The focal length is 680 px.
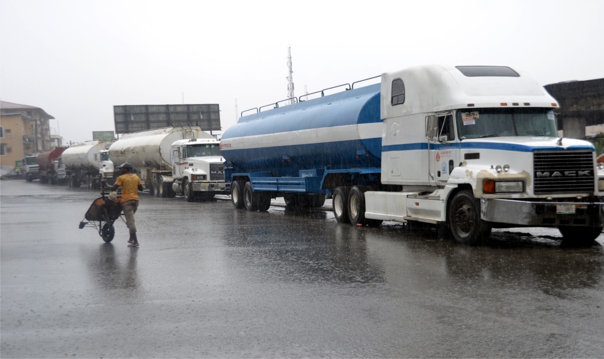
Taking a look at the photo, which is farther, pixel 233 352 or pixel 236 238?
pixel 236 238

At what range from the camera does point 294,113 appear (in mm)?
20219

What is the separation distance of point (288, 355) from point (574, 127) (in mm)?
30240

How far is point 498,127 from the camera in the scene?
40.7ft

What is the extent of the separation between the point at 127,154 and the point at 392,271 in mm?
32781

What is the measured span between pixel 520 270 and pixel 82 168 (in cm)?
4899

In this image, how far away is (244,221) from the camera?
18.6 m

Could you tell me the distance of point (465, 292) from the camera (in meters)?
7.94

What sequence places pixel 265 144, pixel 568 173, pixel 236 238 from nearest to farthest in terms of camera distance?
pixel 568 173
pixel 236 238
pixel 265 144

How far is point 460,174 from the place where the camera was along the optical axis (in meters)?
12.2

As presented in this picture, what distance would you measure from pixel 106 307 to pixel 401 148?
832 centimetres

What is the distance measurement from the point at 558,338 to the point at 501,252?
17.9 ft

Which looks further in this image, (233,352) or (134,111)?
(134,111)

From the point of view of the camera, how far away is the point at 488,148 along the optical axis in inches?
471

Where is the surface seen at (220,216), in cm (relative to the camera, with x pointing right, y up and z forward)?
(-247, -112, 2077)

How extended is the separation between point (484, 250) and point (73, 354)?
7675mm

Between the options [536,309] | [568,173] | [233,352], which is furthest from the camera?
[568,173]

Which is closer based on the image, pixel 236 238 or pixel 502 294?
pixel 502 294

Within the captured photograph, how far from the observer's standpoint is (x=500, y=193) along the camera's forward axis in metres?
11.4

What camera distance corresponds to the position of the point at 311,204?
23281 mm

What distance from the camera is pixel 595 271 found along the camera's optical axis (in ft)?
30.3

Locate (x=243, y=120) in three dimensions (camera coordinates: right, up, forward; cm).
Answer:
(-213, 213, 2488)

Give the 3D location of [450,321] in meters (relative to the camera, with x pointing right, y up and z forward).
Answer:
(1.43, -1.36, 6.54)
